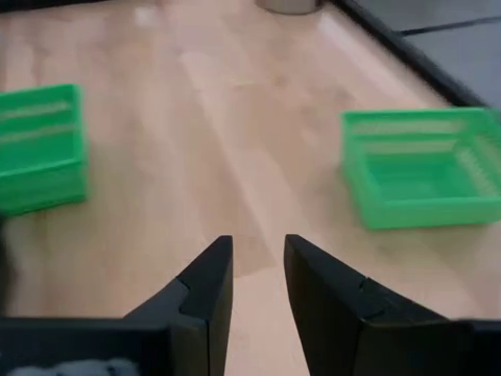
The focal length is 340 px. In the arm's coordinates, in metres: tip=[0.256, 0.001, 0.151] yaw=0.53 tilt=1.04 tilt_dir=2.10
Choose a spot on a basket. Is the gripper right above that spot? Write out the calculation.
Basket: pixel (443, 170)
Where the gripper would land: (241, 360)
Offset right in the picture ≈ 0.217 m
Offset up in the picture ≈ 0.180 m
Picture right, in the arm's axes = (cos(yaw), sin(yaw)) = (cos(0.53), sin(0.53)) = (0.863, 0.506)
Picture up, in the arm's axes = (-sin(yaw), cos(yaw)) = (-0.506, 0.863)
Move = offset right × picture right + offset up × picture up = 0.217 × (0.863, 0.506) + 0.180 × (-0.506, 0.863) = (0.096, 0.265) m
New position = tip + move = (0.256, 0.001) + (0.096, 0.265) = (0.352, 0.266) m
Distance to move = √(0.096² + 0.265²) = 0.282 m
Lined up (within 0.02 m)? 0.282 ≥ 0.02, so no
